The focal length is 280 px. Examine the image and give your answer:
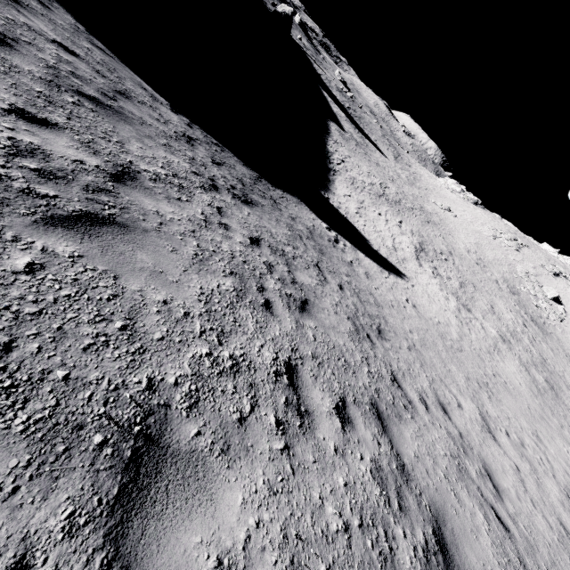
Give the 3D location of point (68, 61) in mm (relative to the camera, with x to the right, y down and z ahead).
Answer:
(-4447, -4575, 5844)

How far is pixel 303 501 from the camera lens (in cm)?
263

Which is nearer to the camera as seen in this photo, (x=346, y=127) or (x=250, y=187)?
(x=250, y=187)

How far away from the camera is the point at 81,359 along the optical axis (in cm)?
212

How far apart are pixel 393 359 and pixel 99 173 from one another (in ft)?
26.0

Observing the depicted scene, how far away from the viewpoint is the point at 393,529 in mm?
3221

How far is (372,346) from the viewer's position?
7617mm

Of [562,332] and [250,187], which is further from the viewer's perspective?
[562,332]

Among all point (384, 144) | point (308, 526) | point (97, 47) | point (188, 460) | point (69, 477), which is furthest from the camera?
point (384, 144)

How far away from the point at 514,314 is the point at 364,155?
29.1 metres

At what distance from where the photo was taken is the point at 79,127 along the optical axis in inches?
175

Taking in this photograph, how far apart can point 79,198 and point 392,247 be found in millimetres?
23511

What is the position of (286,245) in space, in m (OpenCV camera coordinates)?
(0.04, -1.20, 8.62)

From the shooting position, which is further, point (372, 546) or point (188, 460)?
point (372, 546)

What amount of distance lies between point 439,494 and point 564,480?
9758mm

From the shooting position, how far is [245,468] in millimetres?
2461

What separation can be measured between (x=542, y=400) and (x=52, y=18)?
86.3 feet

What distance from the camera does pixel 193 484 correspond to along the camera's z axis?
81.9 inches

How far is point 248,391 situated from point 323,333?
9.64ft

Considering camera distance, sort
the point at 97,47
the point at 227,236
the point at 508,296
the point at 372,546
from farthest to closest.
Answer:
the point at 508,296 → the point at 97,47 → the point at 227,236 → the point at 372,546

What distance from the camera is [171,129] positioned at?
26.9 feet

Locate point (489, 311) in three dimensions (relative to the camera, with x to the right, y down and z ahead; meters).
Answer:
(18.11, 2.33, 25.25)

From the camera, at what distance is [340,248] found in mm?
15422
